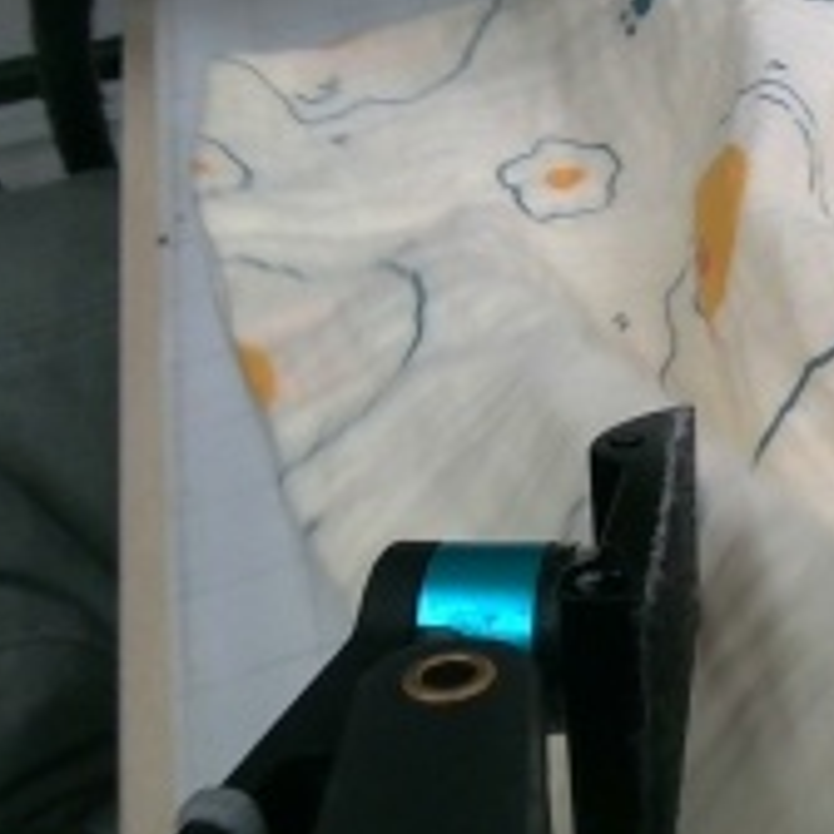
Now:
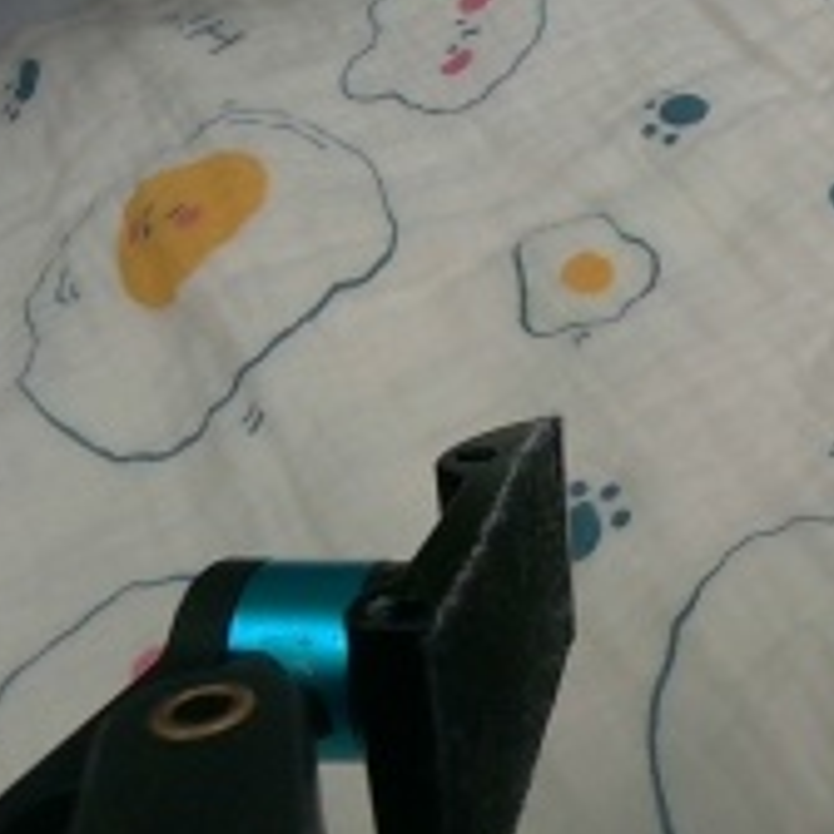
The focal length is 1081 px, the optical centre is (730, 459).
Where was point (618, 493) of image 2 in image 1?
out of view
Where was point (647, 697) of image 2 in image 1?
out of view
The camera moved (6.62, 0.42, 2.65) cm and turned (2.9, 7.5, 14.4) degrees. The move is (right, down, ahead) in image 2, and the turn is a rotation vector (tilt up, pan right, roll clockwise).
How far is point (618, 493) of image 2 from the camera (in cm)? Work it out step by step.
In image 1: out of view, so can't triangulate
Depth by eye ≈ 17.0 cm
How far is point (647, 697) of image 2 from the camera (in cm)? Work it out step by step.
In image 1: out of view, so can't triangulate
Depth by eye ≈ 14.9 cm
